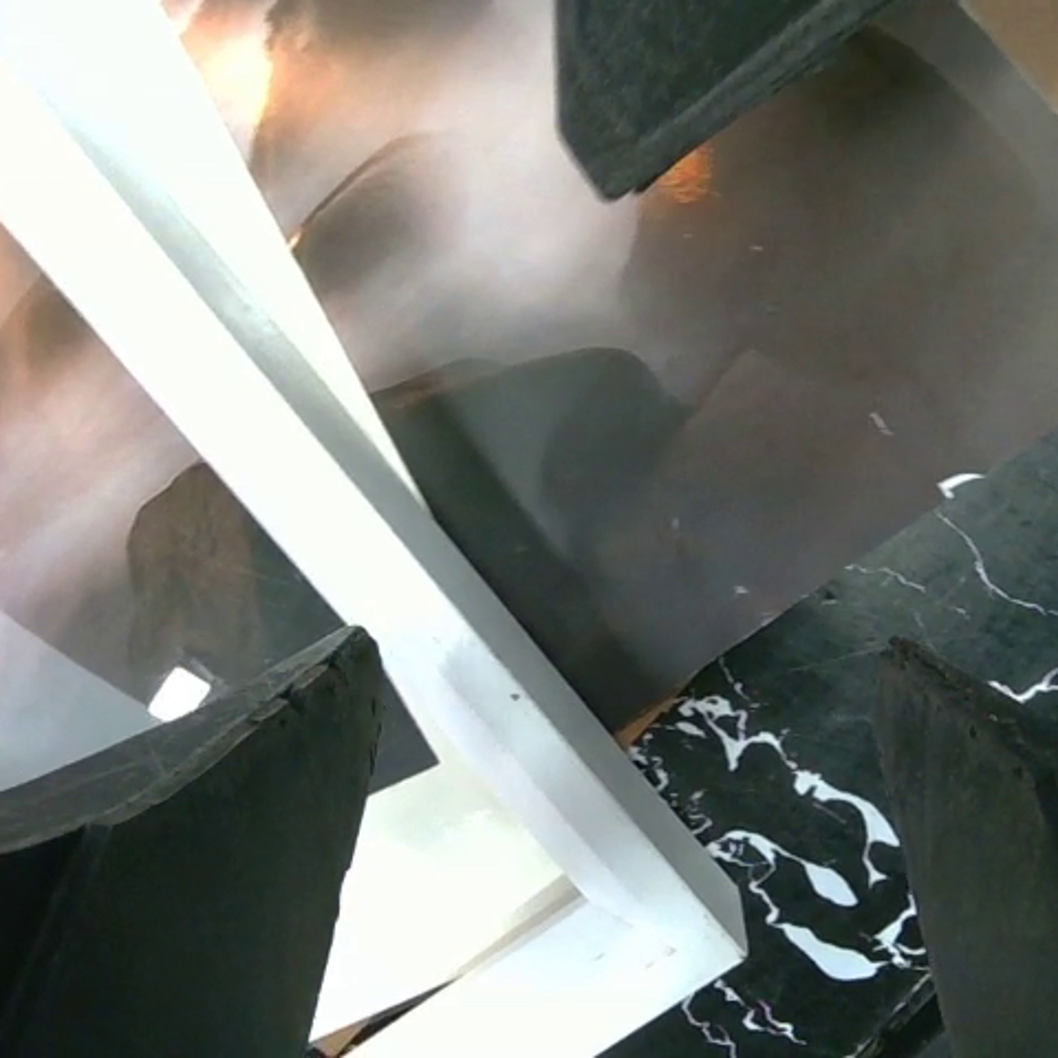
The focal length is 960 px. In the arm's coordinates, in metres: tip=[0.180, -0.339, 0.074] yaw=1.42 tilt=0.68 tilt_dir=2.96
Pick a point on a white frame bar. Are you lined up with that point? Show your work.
White frame bar: pixel (56, 93)
Where the gripper would land if it went straight down: (622, 573)
Error right in the picture ≈ -0.098 m
Error up in the picture ≈ 0.090 m
Picture right, in the arm's axes = (cos(yaw), sin(yaw)) = (cos(1.42), sin(1.42)) = (0.150, 0.989)
Picture up, in the arm's axes = (-sin(yaw), cos(yaw)) = (-0.989, 0.150)
Move = error right * picture right + error up * picture up = -0.098 * (0.150, 0.989) + 0.090 * (-0.989, 0.150) = (-0.104, -0.083) m
Target = tip + move = (0.180, -0.339) + (-0.104, -0.083) = (0.076, -0.422) m
Length of the move = sqrt((-0.104)^2 + (-0.083)^2) = 0.133 m
Lined up (within 0.02 m)? 0.133 >= 0.02, so no
